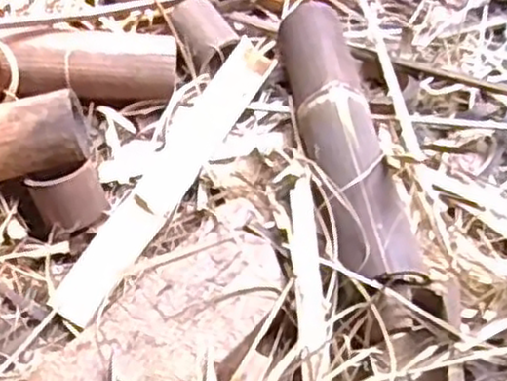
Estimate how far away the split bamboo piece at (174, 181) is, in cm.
82.0
